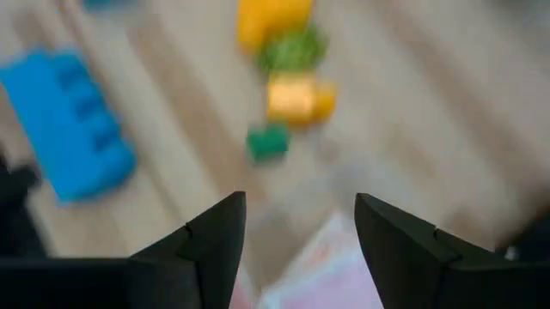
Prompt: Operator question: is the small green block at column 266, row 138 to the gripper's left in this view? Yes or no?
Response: Yes.

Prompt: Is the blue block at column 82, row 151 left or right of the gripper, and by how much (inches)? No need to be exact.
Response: 6 in to the left.

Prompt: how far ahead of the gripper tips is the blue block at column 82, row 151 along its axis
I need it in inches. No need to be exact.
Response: 4 in.

